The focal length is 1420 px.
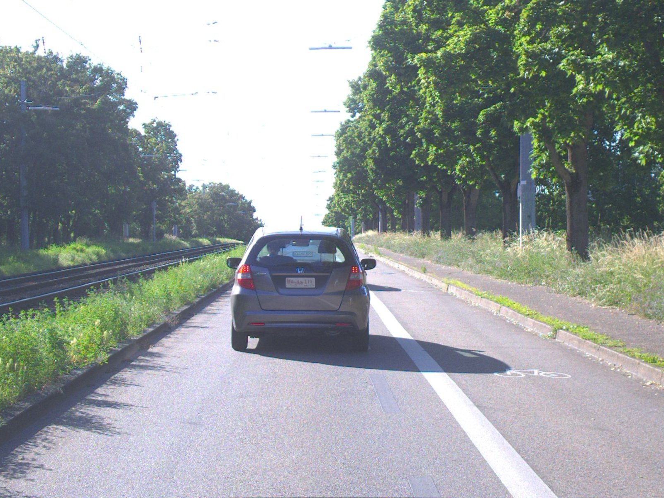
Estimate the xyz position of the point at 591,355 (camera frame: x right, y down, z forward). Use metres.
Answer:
(3.18, 1.29, 17.42)

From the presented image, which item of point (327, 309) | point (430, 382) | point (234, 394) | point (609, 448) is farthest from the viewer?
point (327, 309)

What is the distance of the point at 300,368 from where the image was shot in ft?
49.9

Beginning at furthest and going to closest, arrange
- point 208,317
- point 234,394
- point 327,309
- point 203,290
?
point 203,290, point 208,317, point 327,309, point 234,394

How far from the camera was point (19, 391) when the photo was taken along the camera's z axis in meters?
10.8

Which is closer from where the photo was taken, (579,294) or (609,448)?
(609,448)

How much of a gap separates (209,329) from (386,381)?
6.76 meters

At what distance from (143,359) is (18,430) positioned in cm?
592

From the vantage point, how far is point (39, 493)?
8.17 meters

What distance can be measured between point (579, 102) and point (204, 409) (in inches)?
782

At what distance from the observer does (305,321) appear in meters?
16.0

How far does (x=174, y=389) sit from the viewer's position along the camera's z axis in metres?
13.2

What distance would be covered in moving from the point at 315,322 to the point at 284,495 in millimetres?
7892

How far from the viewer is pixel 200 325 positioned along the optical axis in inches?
835

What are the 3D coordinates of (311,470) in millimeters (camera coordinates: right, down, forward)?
(-128, 1383, 8951)

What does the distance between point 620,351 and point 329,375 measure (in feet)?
12.8

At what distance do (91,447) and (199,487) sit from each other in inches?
65.5

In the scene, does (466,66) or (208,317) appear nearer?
(208,317)

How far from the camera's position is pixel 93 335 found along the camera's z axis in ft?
45.7

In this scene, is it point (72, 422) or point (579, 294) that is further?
point (579, 294)

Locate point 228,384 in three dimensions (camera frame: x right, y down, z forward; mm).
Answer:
(-985, 1293, 13602)

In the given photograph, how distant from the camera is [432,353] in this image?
56.2 ft

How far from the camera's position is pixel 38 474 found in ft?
28.6
